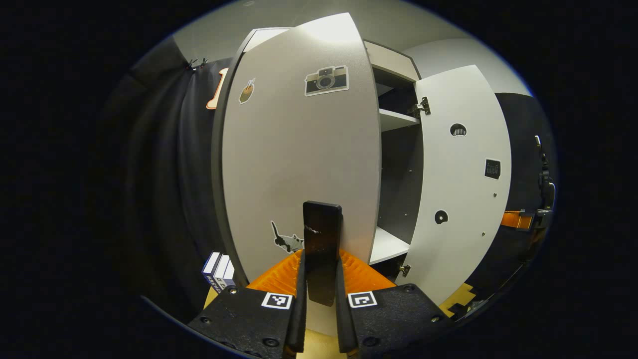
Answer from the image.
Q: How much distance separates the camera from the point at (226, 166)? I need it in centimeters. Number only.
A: 18.3
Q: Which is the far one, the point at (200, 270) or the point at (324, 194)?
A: point at (200, 270)
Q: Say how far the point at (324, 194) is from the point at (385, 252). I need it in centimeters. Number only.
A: 36.9
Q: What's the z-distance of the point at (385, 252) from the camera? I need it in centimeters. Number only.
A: 37.3
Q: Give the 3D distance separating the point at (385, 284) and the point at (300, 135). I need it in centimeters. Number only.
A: 14.4
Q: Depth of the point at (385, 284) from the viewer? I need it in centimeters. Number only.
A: 7.2
